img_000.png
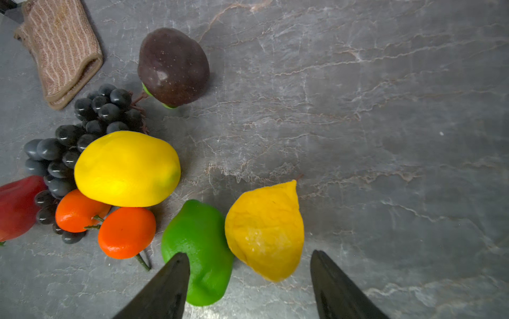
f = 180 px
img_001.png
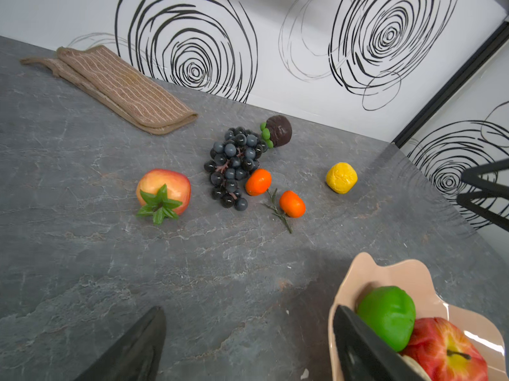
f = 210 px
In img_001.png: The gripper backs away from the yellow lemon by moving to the left.
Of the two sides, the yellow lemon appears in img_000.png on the left.
